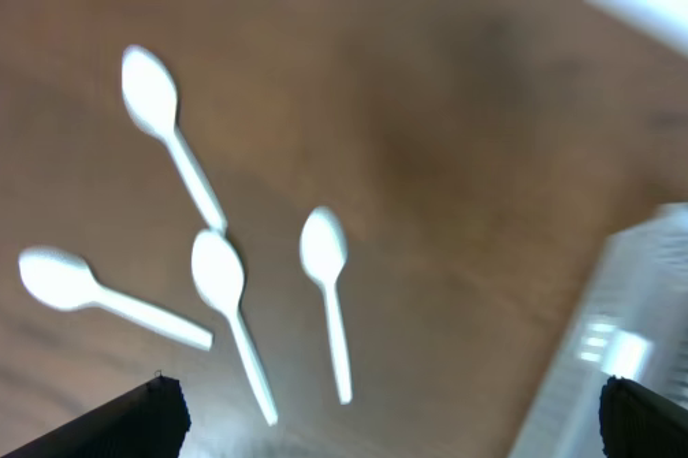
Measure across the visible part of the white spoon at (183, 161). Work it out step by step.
True size ~ 18.4 cm
Opposite edges: (127, 49), (217, 230)
Size in the image = sqrt((217 - 127)**2 + (230 - 49)**2) = 202 px
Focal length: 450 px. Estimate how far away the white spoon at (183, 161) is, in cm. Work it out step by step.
Depth = focal length * true size / size in the image = 450 * 18.4 / 202 = 41.0 cm
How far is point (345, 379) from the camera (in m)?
0.389
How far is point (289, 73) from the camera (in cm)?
41.5
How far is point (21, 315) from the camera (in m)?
0.360
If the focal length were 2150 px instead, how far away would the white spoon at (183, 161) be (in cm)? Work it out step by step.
Depth = focal length * true size / size in the image = 2150 * 18.4 / 202 = 195.8 cm
